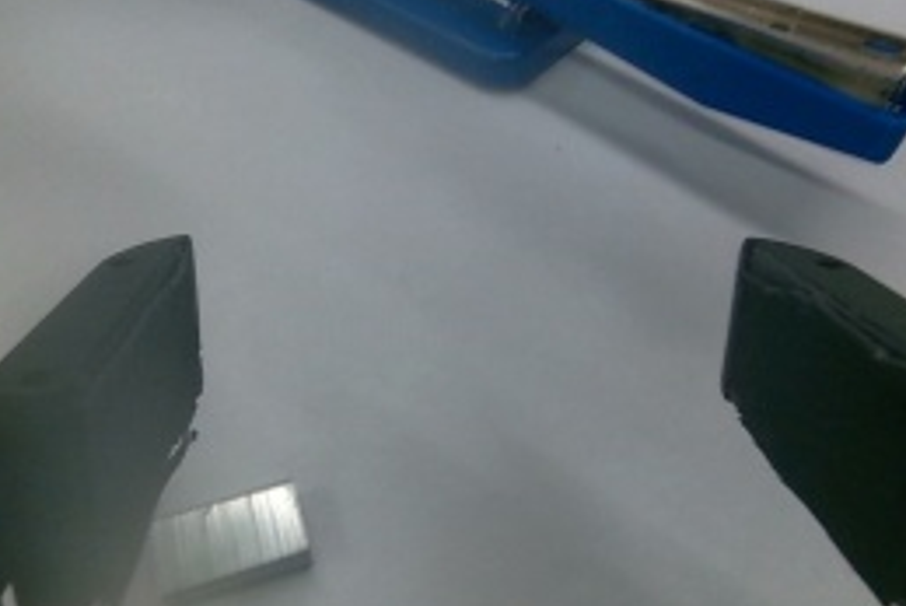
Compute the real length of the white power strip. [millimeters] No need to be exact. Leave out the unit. no white power strip in view
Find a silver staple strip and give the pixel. (232, 541)
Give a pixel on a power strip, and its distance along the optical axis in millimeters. no power strip visible
